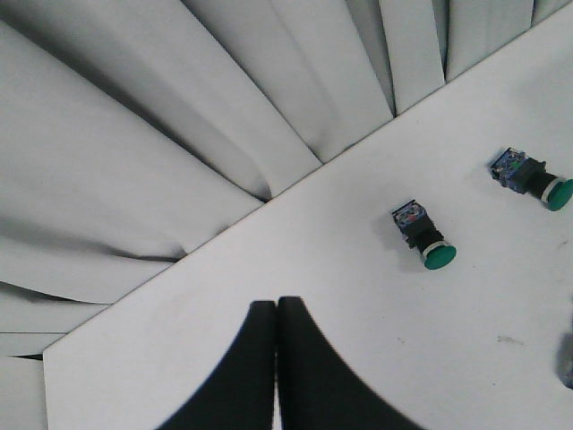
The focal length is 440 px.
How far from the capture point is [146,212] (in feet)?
1.715

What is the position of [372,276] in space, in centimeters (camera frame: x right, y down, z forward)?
(10.4, 9.9, 53.8)

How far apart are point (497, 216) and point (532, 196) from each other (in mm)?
43

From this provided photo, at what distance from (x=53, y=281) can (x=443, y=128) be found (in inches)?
20.65

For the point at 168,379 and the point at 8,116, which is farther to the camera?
the point at 168,379

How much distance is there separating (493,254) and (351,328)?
7.14 inches

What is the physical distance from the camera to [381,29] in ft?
1.491

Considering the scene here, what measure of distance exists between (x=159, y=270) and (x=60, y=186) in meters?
0.260

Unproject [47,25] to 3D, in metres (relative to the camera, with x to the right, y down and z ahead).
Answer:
(-0.174, -0.123, 0.322)

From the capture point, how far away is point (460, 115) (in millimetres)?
575

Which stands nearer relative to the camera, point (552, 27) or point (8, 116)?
point (8, 116)

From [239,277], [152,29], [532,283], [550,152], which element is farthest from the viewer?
[239,277]

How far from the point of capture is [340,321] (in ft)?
1.750

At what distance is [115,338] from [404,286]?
0.419 meters

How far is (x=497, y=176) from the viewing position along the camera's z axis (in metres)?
0.506

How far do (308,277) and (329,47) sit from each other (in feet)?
0.950

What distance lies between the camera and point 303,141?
0.565m

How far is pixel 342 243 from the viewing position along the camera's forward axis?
1.876 feet

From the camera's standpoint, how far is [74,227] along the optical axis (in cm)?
49.1

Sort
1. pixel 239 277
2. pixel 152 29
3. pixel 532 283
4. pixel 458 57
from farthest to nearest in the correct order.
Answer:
pixel 239 277, pixel 458 57, pixel 532 283, pixel 152 29

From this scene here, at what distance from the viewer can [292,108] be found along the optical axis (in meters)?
0.514

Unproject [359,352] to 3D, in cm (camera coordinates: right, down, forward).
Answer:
(8.4, 18.2, 51.0)

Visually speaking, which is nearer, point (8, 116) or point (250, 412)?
point (250, 412)
